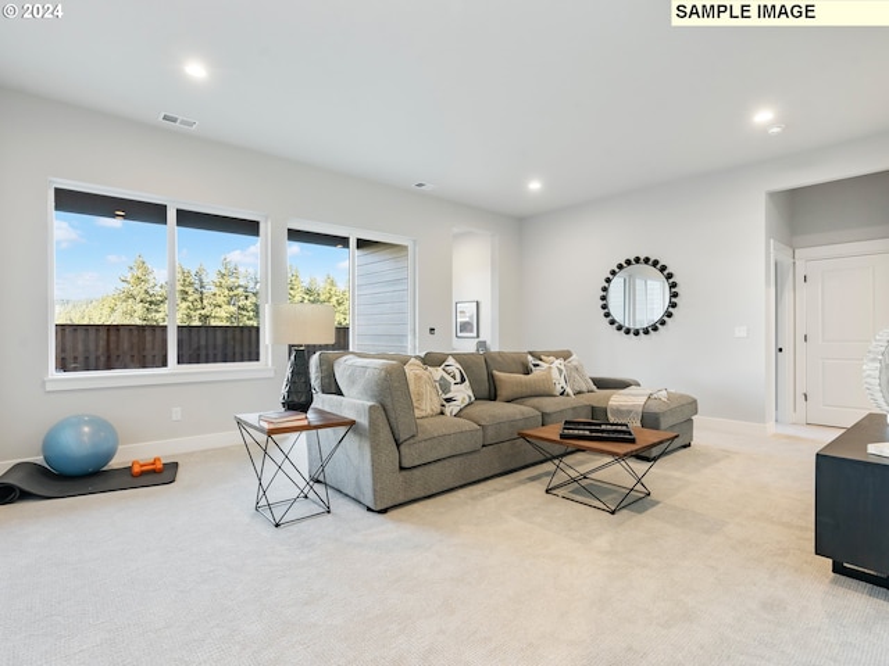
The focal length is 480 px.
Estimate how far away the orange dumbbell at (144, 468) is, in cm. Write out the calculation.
Edge pixels: (130, 469), (164, 464)
Real size: about 26.1 cm
Size in pixels = sqrt((164 - 130)^2 + (469 - 464)^2) = 34 px
Distance from the camera = focal length * real size / size in pixels = 480 * 26.1 / 34 = 368.5 cm
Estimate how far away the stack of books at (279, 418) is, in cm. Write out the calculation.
Edge pixels: (259, 420), (307, 416)
Real size: about 28.0 cm
Size in pixels = sqrt((307 - 259)^2 + (420 - 416)^2) = 48 px
Distance from the camera = focal length * real size / size in pixels = 480 * 28.0 / 48 = 280.0 cm
